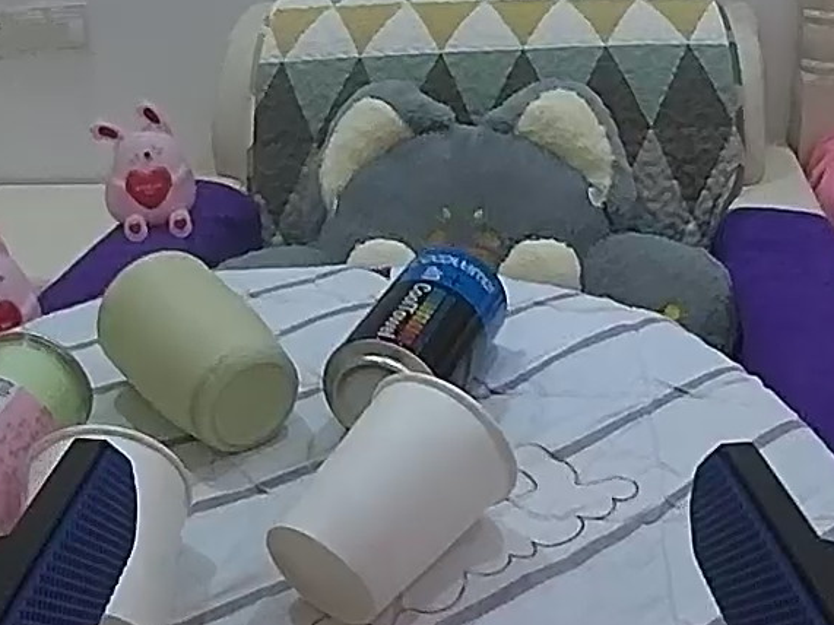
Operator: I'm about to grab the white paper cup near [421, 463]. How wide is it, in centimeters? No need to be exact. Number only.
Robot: 6
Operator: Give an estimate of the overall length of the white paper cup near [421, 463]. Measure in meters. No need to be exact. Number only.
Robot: 0.10
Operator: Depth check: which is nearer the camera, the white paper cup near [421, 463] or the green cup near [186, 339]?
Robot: white paper cup
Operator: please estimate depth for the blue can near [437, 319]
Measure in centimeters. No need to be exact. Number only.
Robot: 43
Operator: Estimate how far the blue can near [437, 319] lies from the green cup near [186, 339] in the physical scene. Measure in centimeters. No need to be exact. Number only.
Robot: 12
